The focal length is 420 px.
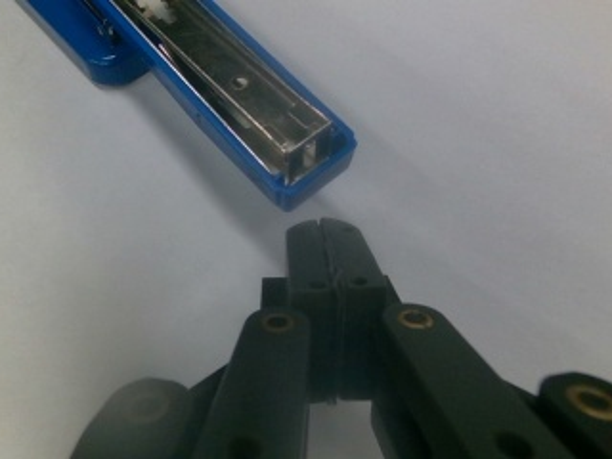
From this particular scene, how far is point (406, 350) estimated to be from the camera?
0.063 meters

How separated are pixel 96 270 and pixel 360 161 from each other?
0.087m

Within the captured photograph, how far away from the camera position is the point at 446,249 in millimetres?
126

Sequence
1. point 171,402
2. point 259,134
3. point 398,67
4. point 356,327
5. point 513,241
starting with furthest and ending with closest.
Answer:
point 398,67 > point 513,241 > point 259,134 > point 356,327 > point 171,402

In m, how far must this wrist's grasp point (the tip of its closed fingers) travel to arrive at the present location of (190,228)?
0.040

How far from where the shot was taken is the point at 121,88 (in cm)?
14.0

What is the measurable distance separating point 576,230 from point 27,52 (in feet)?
0.637

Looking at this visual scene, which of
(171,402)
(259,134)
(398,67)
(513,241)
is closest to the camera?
(171,402)

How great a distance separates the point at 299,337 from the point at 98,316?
0.076 metres

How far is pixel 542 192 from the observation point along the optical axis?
134 mm

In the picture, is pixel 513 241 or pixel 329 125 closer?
pixel 329 125

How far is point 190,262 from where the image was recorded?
12.1 cm

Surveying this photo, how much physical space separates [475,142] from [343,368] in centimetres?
9.4

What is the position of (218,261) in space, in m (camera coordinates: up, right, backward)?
(-0.009, -0.026, -0.122)

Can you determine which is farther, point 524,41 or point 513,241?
point 524,41

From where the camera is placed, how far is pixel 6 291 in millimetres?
116

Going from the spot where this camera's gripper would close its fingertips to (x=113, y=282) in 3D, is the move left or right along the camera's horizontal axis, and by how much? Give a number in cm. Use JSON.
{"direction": "left", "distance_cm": 5.8}

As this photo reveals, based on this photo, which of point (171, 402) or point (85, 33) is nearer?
point (171, 402)

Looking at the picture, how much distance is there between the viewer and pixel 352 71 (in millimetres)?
147

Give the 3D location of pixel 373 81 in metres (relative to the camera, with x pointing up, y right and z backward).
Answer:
(0.051, 0.023, -0.145)

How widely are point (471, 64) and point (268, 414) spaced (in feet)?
0.466

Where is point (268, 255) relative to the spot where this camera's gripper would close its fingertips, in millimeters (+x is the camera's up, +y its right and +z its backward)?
(-1, -13, -10)

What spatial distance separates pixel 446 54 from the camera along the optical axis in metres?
0.150

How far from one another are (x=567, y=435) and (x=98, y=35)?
159mm

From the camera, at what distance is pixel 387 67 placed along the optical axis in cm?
14.8

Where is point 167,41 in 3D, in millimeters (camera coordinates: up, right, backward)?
(50, -37, -108)

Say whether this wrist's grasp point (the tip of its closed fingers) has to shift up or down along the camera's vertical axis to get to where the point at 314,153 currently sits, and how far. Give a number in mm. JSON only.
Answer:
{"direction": "up", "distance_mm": 25}
